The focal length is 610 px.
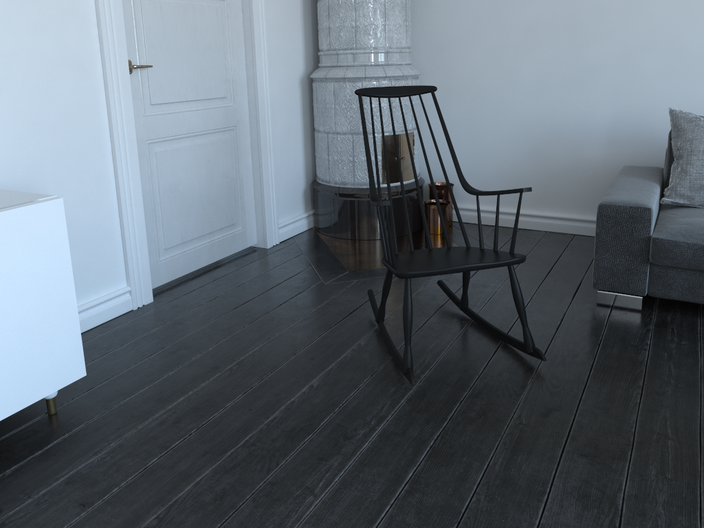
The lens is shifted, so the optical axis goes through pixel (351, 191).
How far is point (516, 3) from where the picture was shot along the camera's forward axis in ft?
12.4

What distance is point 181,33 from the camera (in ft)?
10.2

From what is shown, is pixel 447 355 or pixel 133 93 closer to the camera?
pixel 447 355

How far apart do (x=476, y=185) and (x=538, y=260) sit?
2.87ft

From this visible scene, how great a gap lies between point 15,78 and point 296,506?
1.85m

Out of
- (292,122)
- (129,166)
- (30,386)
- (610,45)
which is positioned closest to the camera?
(30,386)

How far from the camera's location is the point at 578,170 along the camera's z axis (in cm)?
379

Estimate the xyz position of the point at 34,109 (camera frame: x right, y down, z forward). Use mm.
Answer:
(-1251, -323, 2381)

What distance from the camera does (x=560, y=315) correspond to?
8.76 ft

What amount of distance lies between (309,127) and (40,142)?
1.95 metres

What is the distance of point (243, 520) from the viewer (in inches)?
60.0

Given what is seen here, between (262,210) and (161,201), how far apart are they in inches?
30.3

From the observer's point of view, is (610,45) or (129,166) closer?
(129,166)

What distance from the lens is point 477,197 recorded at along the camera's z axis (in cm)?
252

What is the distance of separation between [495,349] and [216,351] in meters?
1.10

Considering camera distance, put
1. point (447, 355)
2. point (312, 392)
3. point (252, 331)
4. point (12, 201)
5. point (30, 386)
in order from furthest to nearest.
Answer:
point (12, 201)
point (252, 331)
point (447, 355)
point (312, 392)
point (30, 386)

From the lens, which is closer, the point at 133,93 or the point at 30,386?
the point at 30,386

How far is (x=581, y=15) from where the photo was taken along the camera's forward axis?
11.8ft

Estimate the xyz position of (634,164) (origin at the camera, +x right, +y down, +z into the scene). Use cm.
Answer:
(169, -16, 362)

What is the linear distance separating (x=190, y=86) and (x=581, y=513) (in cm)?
258

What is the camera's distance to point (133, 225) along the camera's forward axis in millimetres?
2822

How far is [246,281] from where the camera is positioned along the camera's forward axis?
3.20 metres

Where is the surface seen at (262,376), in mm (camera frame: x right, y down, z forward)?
(-330, 679, 2226)
